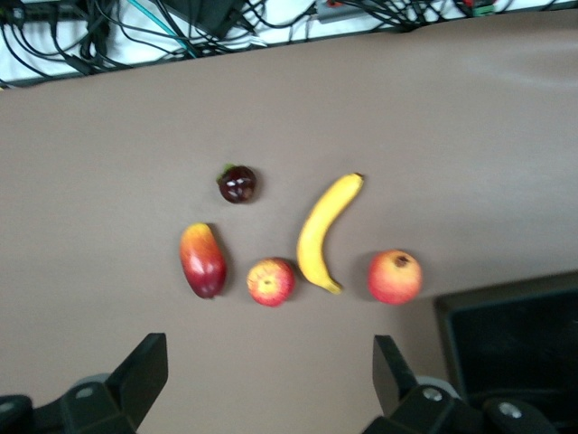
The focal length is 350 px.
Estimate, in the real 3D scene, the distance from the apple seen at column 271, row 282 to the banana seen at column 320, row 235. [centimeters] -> It comes to 10 centimeters.
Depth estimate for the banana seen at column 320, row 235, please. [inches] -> I'd estimate 21 inches.
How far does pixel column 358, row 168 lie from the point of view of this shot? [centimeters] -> Roughly 56 centimeters from the viewpoint.
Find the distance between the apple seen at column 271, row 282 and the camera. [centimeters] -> 52 centimeters from the camera.
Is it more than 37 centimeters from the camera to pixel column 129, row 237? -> yes
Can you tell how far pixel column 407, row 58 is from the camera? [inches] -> Roughly 22 inches from the viewpoint.
